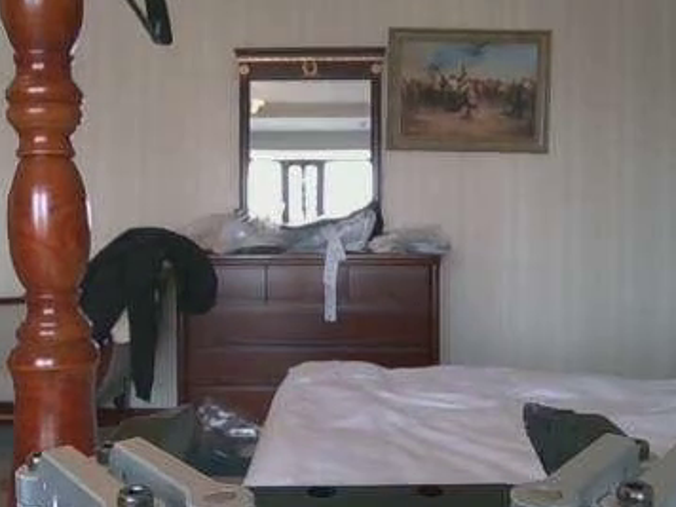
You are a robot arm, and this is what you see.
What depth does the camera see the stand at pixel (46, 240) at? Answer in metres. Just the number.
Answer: 0.72
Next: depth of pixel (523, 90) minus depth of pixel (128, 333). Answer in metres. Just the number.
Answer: 0.76
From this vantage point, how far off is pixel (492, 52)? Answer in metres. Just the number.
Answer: 3.79
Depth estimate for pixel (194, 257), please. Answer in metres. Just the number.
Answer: 3.24
